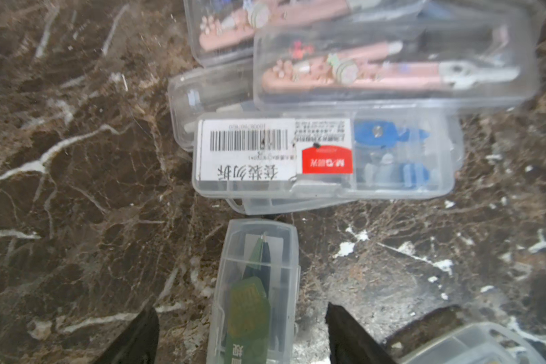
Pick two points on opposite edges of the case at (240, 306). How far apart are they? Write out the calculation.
Real span ≈ 4.9 cm
Edge pixels: (212, 304), (294, 312)
Apparent span = sqrt((294 - 212)^2 + (312 - 304)^2) = 82 px
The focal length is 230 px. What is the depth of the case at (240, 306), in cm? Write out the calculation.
Distance = focal length * real span / apparent span = 230 * 4.9 / 82 = 13.7 cm
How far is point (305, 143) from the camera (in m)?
0.11
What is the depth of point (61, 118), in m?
0.16
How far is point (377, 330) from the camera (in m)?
0.13
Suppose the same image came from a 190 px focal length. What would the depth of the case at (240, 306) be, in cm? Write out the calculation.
Distance = focal length * real span / apparent span = 190 * 4.9 / 82 = 11.4 cm
